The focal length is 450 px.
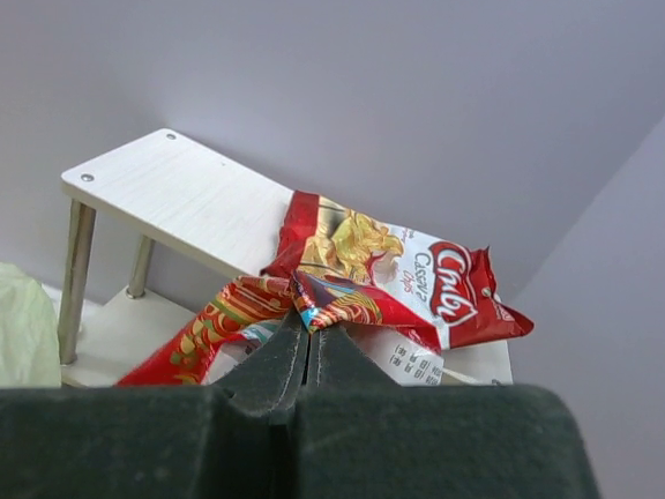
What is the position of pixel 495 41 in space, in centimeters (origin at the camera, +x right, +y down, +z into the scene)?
(18.5, -23.5, 50.7)

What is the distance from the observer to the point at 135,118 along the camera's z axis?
23.61 inches

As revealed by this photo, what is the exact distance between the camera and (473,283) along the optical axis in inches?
19.35

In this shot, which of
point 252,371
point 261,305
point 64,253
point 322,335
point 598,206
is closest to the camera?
point 252,371

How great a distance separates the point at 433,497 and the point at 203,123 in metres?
0.621

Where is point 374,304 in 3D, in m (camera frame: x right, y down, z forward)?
(0.014, 0.018, 0.150)

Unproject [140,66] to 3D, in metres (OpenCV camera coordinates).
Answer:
(-0.242, -0.230, 0.565)

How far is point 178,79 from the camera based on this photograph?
0.570 meters

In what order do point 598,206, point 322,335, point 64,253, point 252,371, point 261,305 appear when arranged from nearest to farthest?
point 252,371 < point 322,335 < point 261,305 < point 598,206 < point 64,253

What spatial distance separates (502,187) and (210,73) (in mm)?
402

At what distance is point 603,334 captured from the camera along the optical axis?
2.280ft

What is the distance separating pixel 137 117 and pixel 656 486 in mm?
1082

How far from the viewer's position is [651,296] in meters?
0.656

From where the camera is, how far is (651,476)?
2.667 feet

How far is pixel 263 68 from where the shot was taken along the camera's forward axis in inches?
21.84

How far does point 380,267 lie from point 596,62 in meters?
0.337

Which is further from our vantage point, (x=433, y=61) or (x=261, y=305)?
(x=433, y=61)

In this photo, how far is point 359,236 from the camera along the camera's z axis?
0.513m

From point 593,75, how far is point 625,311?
362 millimetres

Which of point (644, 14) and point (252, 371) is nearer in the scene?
point (252, 371)

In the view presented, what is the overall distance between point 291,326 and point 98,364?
60.0 centimetres

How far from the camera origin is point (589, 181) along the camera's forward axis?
57.5cm

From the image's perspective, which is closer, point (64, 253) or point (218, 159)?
point (218, 159)
